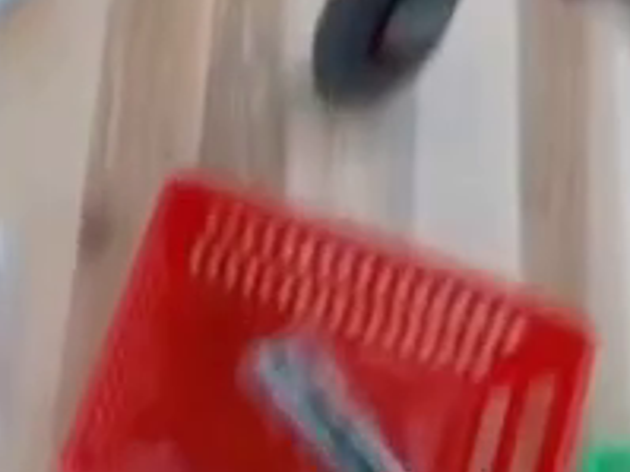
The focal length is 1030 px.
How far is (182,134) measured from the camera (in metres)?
0.421

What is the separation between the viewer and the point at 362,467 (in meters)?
0.375

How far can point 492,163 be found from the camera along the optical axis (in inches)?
17.87

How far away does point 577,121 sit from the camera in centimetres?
47.2

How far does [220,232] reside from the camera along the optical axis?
370 millimetres

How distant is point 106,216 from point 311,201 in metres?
0.083

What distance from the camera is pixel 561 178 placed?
45.9 cm

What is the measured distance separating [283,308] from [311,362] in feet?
0.075

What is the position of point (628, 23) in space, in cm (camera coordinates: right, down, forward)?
(13.1, -9.1, 50.0)

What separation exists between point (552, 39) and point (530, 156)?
5.9cm

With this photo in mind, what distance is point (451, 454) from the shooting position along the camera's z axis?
395mm

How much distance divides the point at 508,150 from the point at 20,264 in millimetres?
207

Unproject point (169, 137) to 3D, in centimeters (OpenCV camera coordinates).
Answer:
(-5.9, -4.0, 41.9)

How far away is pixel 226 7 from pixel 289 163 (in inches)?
2.98

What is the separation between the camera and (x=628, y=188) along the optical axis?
0.466 meters

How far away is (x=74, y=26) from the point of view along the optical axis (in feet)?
1.401

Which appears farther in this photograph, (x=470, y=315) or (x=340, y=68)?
(x=340, y=68)

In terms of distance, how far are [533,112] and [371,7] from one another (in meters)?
0.112

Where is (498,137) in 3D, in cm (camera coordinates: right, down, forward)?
(7.2, -3.9, 45.9)
